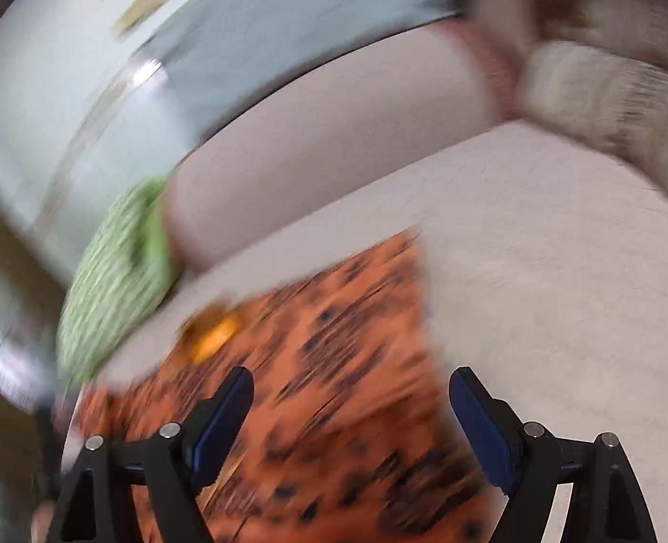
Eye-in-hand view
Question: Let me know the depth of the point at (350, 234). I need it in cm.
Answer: Around 37.1 centimeters.

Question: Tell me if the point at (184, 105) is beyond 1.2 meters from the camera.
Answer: no

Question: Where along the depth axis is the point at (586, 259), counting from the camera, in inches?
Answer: Close to 6.8 inches.

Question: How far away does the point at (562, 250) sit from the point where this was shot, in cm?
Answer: Its depth is about 19.3 centimeters.

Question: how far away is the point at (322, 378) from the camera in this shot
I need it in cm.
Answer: It's roughly 20.8 centimeters from the lens.

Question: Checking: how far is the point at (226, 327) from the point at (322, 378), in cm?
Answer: Around 17.6 centimeters.

